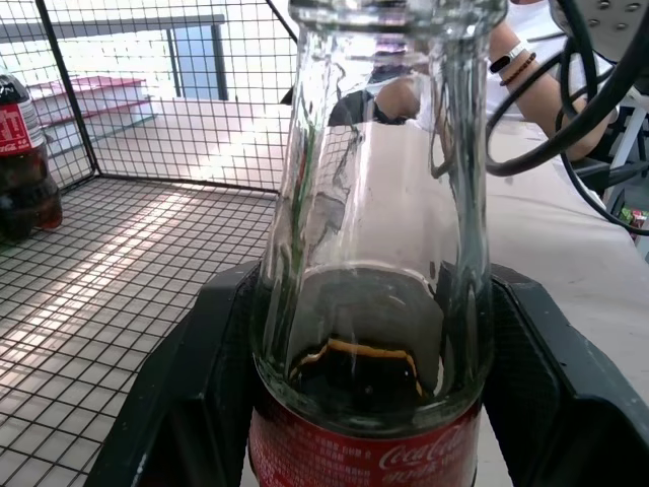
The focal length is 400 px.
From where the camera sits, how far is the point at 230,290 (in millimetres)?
74

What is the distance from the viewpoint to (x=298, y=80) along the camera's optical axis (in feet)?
0.236

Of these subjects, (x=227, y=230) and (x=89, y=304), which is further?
(x=227, y=230)

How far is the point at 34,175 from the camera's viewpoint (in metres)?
0.313

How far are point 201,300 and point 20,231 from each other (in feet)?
1.105

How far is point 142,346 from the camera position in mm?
228

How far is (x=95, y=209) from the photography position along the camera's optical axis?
0.385 metres

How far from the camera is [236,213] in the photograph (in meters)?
0.372

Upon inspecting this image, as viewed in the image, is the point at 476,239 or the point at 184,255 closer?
the point at 476,239

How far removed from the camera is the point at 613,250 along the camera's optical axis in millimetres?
302

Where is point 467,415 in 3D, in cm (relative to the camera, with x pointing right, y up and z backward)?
(2.4, -2.9, -6.7)

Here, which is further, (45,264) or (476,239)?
(45,264)

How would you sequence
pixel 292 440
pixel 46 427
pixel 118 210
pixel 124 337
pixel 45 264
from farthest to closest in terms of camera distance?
pixel 118 210 > pixel 45 264 > pixel 124 337 > pixel 46 427 > pixel 292 440

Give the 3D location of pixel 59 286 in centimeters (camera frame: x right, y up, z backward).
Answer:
(-18.3, -2.9, -27.6)

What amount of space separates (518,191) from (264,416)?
39.0cm

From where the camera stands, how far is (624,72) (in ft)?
0.387

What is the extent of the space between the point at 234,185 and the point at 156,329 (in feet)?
0.683

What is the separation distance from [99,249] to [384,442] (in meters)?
0.321

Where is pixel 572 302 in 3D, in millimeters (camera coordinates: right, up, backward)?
(155, -36, -250)

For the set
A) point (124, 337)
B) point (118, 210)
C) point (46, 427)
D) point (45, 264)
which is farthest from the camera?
point (118, 210)

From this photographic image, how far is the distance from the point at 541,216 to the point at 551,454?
332 millimetres

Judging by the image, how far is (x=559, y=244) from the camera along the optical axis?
311 mm
